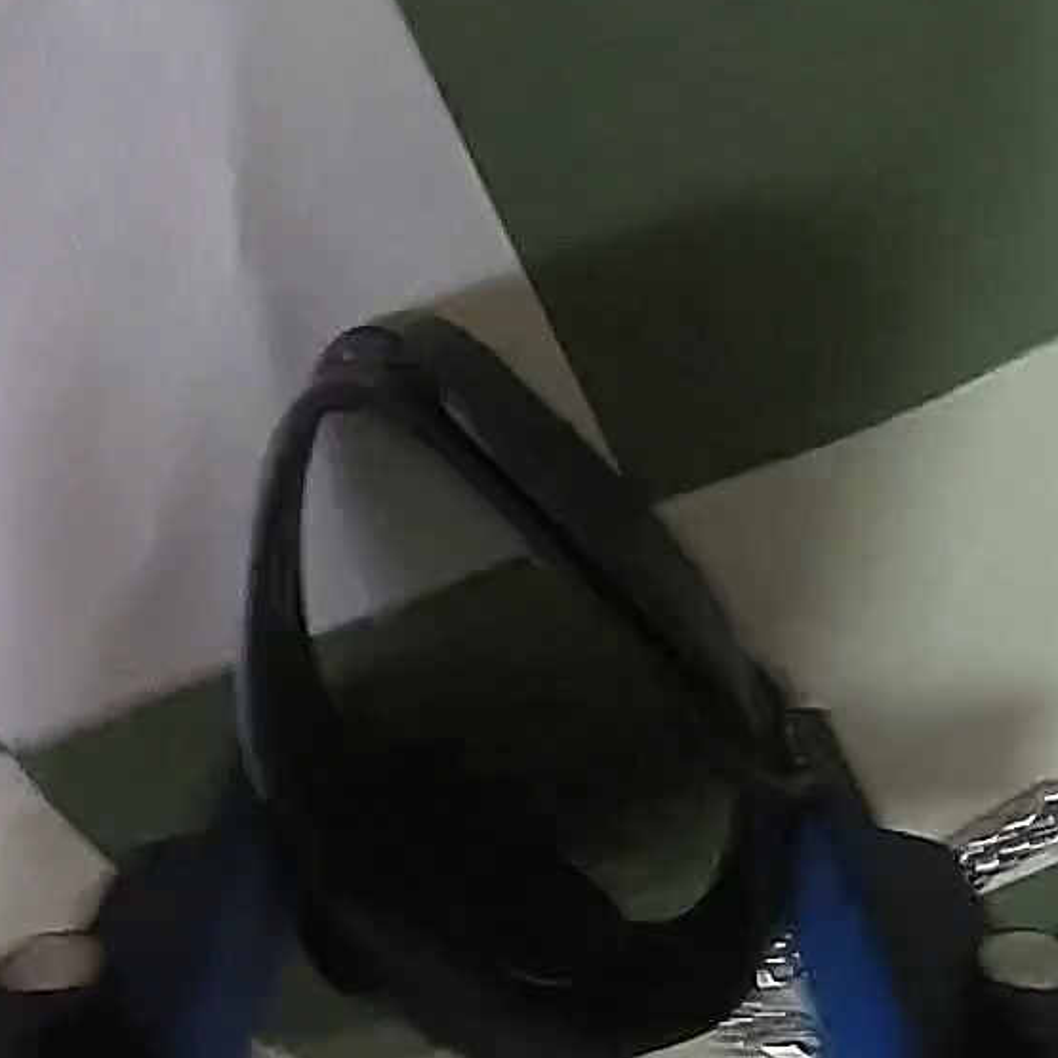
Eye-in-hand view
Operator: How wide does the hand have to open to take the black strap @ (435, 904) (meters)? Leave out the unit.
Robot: 0.046
